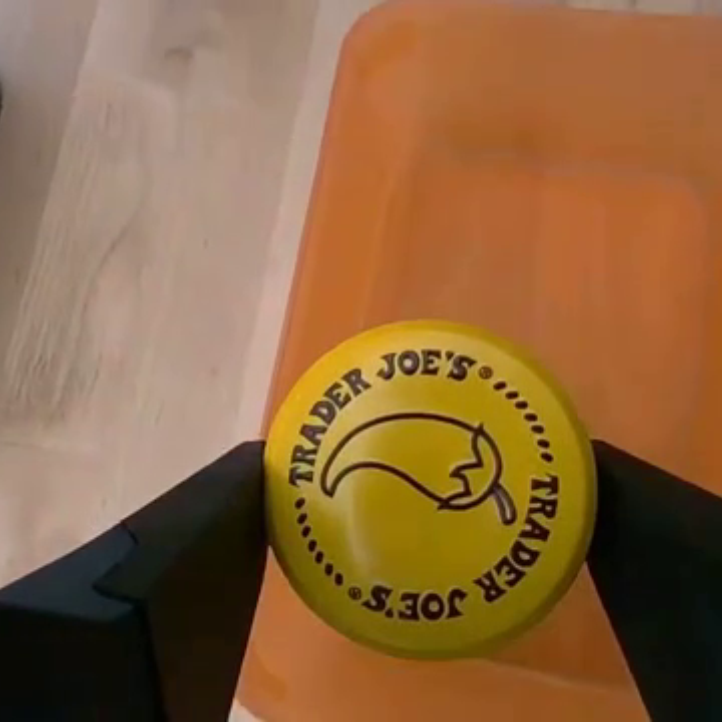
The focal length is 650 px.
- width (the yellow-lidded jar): 5 cm.
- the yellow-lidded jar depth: 9 cm.
